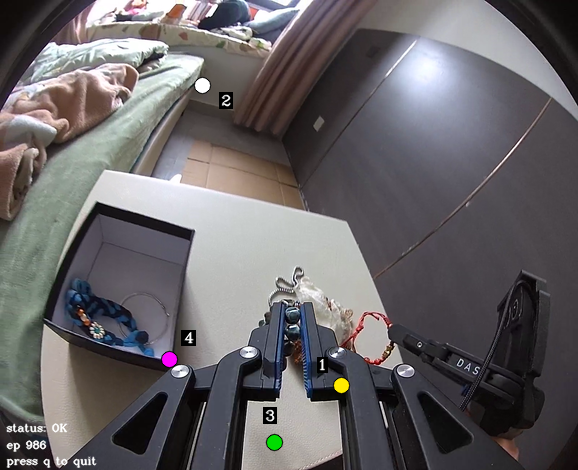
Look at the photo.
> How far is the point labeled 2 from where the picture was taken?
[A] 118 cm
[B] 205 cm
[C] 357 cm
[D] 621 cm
A
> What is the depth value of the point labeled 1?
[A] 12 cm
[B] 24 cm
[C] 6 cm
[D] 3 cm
C
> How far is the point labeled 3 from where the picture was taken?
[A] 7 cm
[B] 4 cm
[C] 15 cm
C
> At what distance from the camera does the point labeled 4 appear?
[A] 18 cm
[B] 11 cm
B
